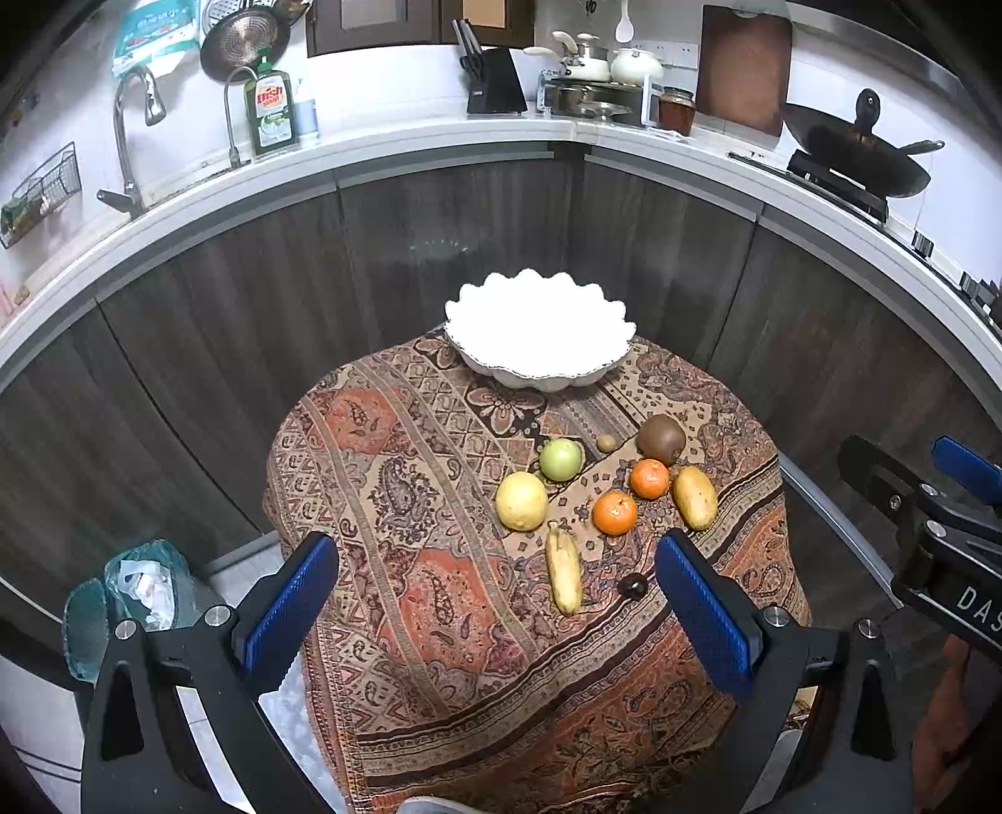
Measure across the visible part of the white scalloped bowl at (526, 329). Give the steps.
True size ≈ 27.3 cm
Edge pixels: (448, 321), (630, 340)
Apparent size = √((630 − 448)² + (340 − 321)²) = 183 px
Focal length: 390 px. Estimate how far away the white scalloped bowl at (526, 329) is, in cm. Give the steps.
Depth = focal length × true size ÷ apparent size = 390 × 27.3 ÷ 183 = 58.2 cm
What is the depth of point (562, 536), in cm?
37.1
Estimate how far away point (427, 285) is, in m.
0.643
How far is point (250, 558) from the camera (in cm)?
81.4
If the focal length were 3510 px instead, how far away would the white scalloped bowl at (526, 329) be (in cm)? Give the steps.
Depth = focal length × true size ÷ apparent size = 3510 × 27.3 ÷ 183 = 523.6 cm
